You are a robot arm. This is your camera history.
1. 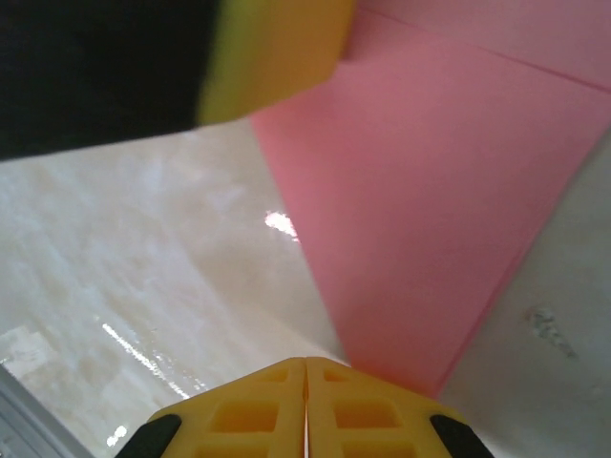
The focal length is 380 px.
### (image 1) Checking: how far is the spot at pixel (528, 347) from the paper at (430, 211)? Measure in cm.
3 cm

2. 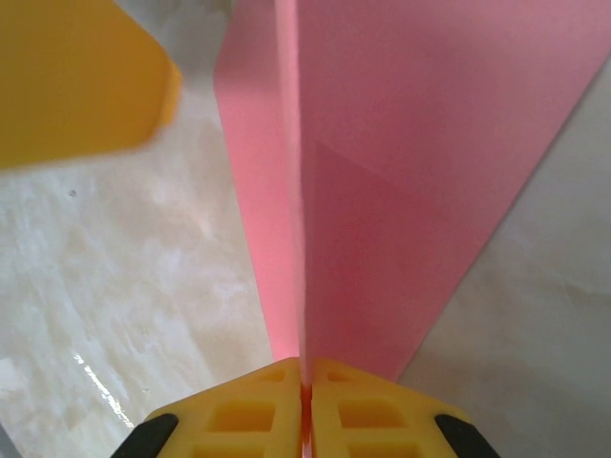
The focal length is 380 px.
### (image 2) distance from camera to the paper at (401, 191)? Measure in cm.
9 cm

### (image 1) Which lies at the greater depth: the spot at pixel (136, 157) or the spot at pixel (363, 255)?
The spot at pixel (136, 157)

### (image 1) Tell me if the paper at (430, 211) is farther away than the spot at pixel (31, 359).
No

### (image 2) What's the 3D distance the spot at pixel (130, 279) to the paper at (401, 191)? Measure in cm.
12 cm

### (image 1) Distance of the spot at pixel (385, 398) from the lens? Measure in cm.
7 cm

